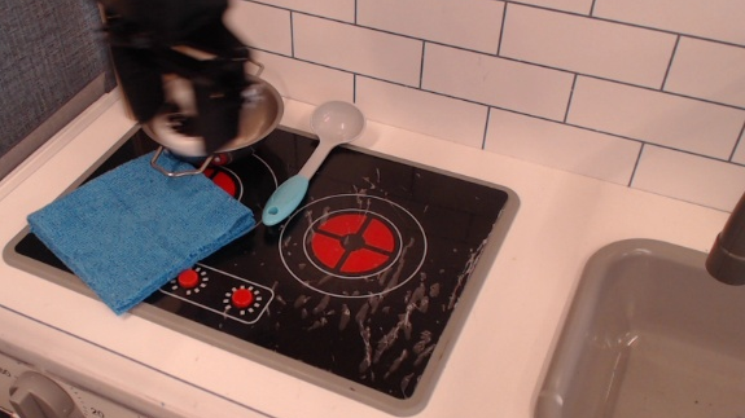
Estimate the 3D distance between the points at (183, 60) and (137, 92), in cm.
4.3
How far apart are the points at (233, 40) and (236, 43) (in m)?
0.003
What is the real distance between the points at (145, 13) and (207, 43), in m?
0.036
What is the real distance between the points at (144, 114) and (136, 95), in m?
0.014
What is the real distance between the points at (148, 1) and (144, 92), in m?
0.067
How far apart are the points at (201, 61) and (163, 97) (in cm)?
5.7
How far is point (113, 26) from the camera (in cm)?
42.2
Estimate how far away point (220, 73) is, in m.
0.383
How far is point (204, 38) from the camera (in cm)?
38.0
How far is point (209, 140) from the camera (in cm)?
40.7
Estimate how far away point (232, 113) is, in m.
0.418
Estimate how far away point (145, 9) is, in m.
0.381
